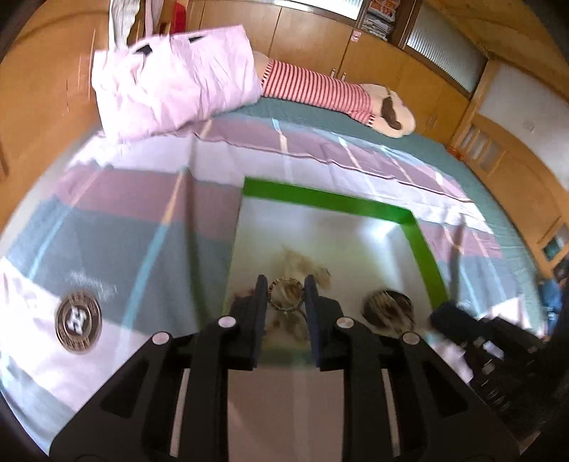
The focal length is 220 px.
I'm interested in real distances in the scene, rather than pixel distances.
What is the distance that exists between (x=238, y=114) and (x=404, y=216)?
545 millimetres

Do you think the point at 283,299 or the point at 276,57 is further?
the point at 276,57

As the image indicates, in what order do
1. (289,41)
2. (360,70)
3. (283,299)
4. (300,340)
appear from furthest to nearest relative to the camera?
(360,70) → (289,41) → (283,299) → (300,340)

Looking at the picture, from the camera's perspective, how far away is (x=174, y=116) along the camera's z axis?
0.438 metres

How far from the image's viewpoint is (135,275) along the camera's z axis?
0.722ft

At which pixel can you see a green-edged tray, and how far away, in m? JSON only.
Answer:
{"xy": [320, 199], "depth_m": 0.307}

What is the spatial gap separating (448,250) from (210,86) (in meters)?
0.728

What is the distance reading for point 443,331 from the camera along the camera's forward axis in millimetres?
121

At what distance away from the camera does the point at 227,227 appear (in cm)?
30.7

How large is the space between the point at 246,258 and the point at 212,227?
0.232ft

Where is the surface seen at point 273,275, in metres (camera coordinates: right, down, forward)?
(-0.014, 0.062, 0.273)

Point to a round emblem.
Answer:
[78,326]

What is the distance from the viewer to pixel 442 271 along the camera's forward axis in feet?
1.152

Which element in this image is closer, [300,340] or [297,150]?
[300,340]

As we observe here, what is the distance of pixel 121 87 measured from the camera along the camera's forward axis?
33.8cm

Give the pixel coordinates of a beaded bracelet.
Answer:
[286, 294]

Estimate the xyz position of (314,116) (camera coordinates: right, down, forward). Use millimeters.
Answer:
(113, -421, 756)

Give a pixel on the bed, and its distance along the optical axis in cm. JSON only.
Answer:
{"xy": [107, 227], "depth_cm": 24.6}

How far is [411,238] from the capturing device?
31.6cm

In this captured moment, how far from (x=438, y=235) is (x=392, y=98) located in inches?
30.38

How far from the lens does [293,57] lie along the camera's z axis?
0.876m
